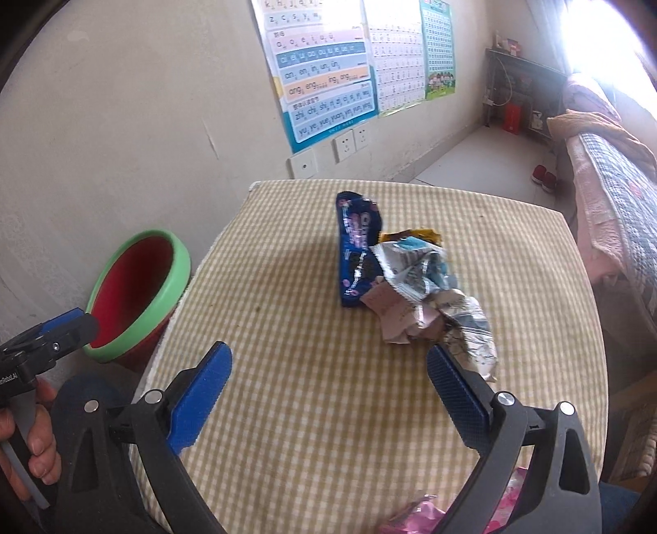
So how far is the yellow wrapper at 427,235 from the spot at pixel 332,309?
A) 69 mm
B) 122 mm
B
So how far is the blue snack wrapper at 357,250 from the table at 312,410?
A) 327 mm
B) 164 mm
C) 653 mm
B
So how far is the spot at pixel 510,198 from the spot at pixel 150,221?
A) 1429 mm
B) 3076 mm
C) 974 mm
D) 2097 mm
A
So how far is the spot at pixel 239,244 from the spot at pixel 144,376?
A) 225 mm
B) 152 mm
A
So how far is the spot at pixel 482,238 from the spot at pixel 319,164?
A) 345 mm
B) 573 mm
B
